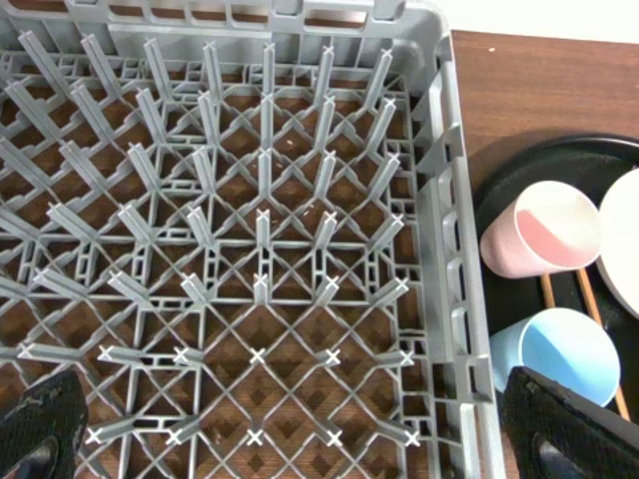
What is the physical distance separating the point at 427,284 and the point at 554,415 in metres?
0.325

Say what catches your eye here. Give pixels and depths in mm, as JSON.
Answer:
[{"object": "grey dishwasher rack", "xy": [204, 240], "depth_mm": 390}]

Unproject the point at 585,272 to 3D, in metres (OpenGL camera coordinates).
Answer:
(0.264, -0.032, -0.441)

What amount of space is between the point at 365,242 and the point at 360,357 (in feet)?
0.352

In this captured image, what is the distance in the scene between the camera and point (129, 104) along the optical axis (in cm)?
44.1

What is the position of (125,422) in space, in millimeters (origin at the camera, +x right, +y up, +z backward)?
(-154, -145, -333)

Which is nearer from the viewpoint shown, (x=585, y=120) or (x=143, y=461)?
(x=143, y=461)

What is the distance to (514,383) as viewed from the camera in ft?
0.306

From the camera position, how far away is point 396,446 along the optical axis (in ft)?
1.202

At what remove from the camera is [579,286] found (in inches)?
17.34

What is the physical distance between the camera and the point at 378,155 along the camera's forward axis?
1.481 ft

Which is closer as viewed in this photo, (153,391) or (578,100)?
(153,391)

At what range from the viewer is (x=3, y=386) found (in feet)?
1.143

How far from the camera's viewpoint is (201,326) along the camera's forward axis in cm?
37.7

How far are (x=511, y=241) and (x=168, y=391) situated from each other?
31.5 centimetres

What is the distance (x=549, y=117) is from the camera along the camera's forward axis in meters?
0.509

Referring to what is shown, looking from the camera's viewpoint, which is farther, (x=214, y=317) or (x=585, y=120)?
(x=585, y=120)

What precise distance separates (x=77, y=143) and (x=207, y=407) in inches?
11.33
